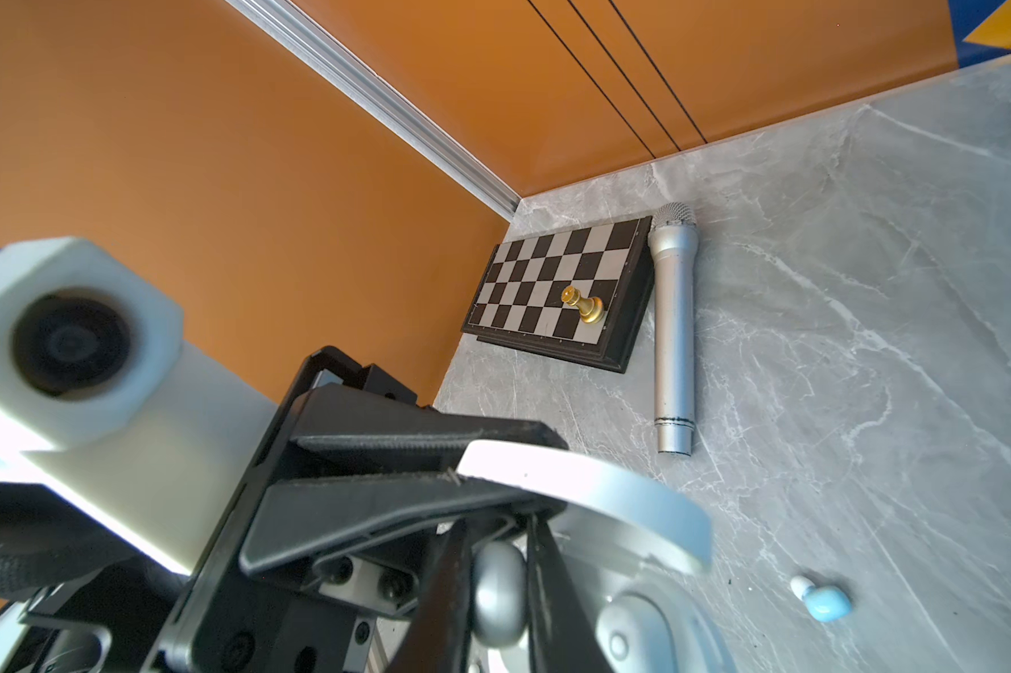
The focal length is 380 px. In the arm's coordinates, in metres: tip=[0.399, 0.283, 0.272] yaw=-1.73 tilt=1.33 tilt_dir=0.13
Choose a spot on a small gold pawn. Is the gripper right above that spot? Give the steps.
Small gold pawn: pixel (589, 304)
Spot straight below the gripper: (495, 538)
Error right in the picture ≈ -0.075 m, ignoring height (the point only appears right of the landing spot because of the viewpoint)
Error up in the picture ≈ 0.254 m
Picture right, in the arm's axes = (cos(yaw), sin(yaw)) = (cos(-1.73), sin(-1.73)) = (-0.159, -0.987)
Picture up, in the arm's axes = (-sin(yaw), cos(yaw)) = (0.987, -0.159)
Move = error right · picture right + error up · picture up = -0.075 · (-0.159, -0.987) + 0.254 · (0.987, -0.159) = (0.263, 0.034) m
Target = tip + move = (0.399, 0.283) + (0.263, 0.034) = (0.662, 0.317) m
Distance to move = √(0.263² + 0.034²) = 0.265 m
Lined up (within 0.02 m)? 0.265 ≥ 0.02, so no
